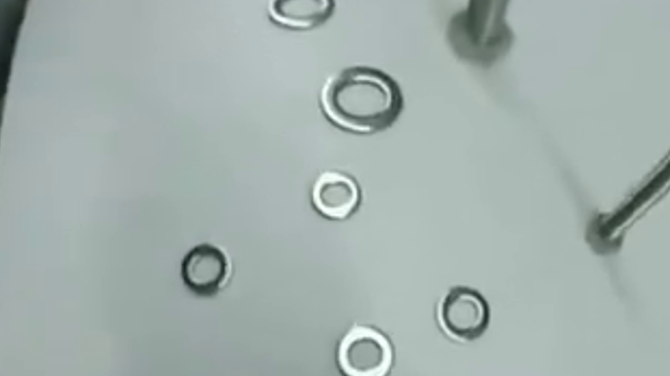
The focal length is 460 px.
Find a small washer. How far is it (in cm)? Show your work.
Pixel: (362, 336)
Edges: (338, 355), (392, 355)
Apparent size = 392 - 338 = 54 px
Physical size: about 1.8 cm
Distance from the camera = focal length * physical size / apparent size = 460 * 1.8 / 54 = 15.3 cm
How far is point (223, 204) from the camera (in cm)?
17.6
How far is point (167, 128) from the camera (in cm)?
19.7
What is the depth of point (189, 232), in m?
0.172
